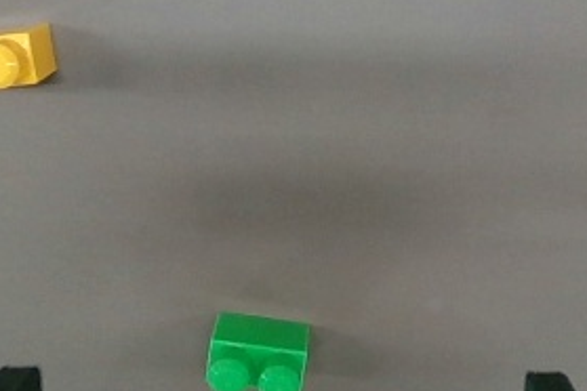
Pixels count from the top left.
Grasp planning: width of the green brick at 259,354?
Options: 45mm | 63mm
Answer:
63mm
